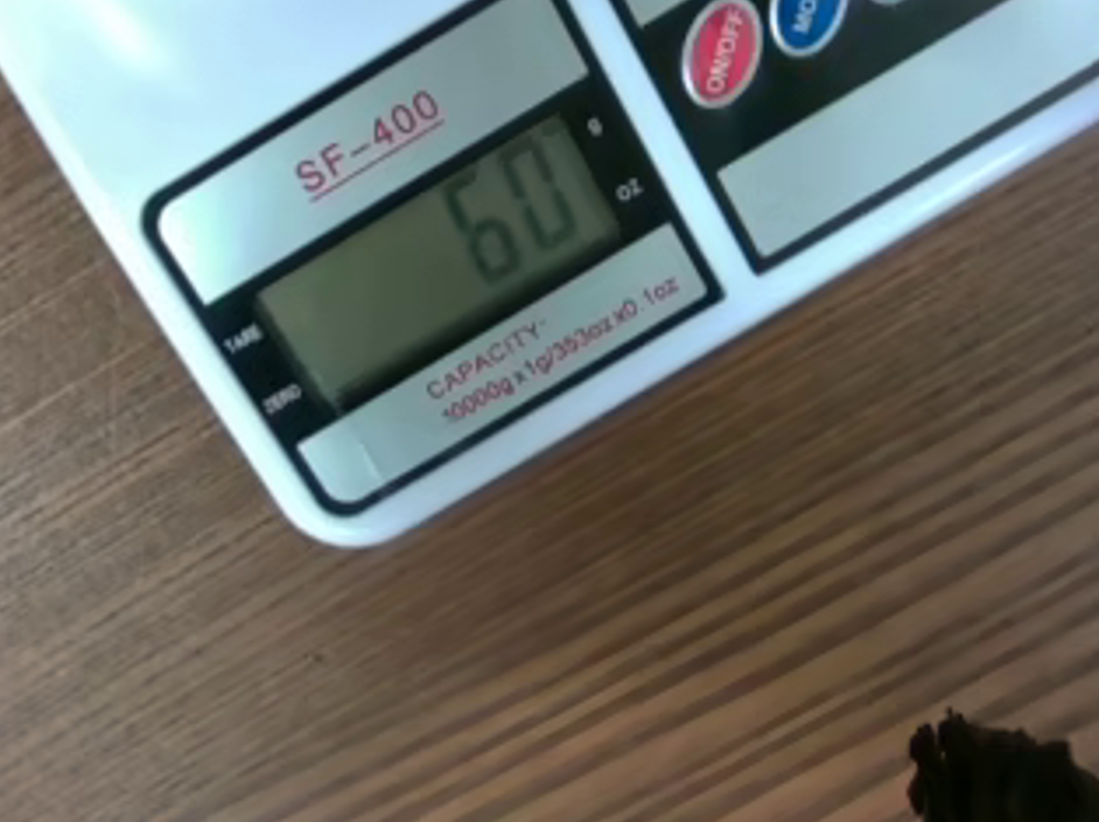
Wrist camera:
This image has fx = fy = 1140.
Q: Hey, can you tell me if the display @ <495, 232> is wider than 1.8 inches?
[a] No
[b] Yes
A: a
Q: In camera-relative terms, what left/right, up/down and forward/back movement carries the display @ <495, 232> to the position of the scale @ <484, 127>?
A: Left 0.1 inches; up 0.6 inches; back 0.1 inches.
